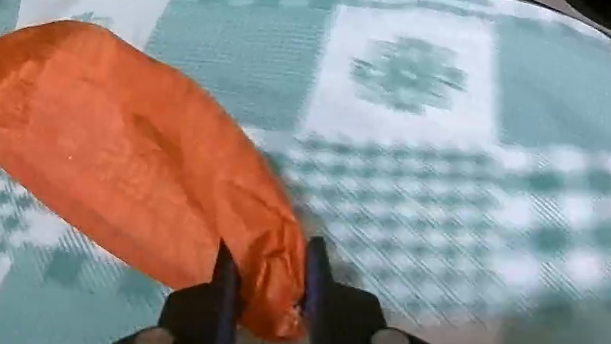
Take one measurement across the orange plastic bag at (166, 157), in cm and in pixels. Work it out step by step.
Real size ~ 5.7 cm
Opposite edges: (105, 250), (209, 94)
Size in the image = sqrt((209 - 105)**2 + (250 - 94)**2) = 187 px
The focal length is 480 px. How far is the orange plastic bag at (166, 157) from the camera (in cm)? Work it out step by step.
Distance from the camera = focal length * real size / size in the image = 480 * 5.7 / 187 = 14.6 cm
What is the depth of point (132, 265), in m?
0.14
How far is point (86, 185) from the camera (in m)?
0.14
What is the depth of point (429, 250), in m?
0.15
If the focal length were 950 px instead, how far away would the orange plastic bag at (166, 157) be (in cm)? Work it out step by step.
Distance from the camera = focal length * real size / size in the image = 950 * 5.7 / 187 = 29.0 cm
